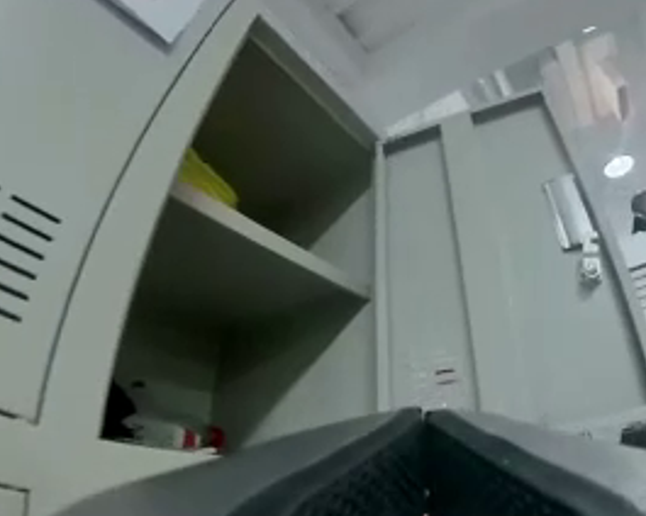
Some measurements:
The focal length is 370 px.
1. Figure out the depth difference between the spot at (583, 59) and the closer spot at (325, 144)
2661 millimetres
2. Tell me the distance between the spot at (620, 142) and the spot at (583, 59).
1351 millimetres
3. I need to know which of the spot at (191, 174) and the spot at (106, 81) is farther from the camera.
The spot at (191, 174)
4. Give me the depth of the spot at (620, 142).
3706 millimetres
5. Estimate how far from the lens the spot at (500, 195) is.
376 millimetres
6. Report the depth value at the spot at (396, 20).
1317 millimetres
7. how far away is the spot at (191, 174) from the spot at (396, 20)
1276 millimetres
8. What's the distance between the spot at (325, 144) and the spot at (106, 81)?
347 millimetres
